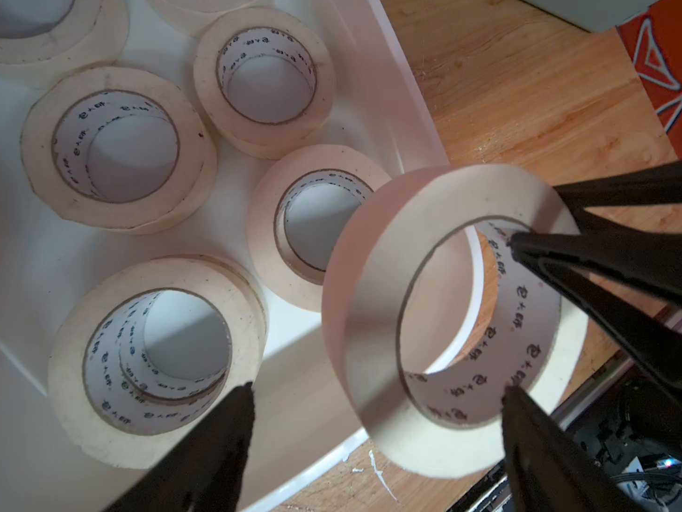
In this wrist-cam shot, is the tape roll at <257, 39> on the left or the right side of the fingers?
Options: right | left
left
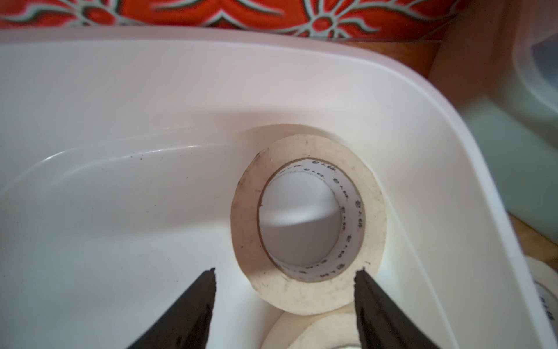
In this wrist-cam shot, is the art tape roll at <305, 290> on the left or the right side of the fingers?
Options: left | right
right
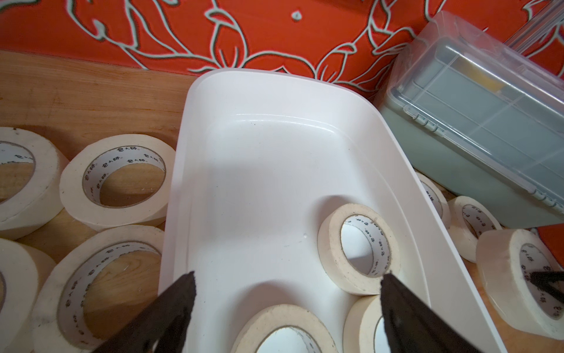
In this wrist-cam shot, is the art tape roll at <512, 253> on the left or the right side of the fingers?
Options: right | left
right
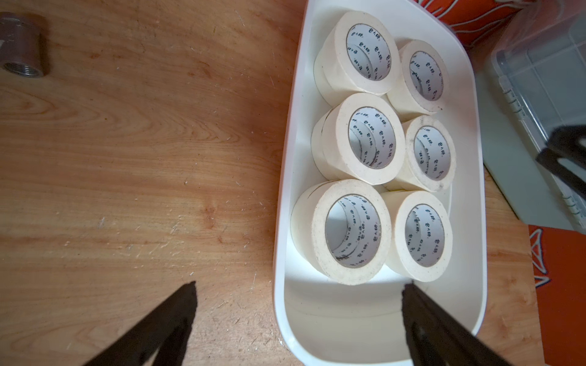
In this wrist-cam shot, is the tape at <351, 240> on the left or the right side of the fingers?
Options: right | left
right
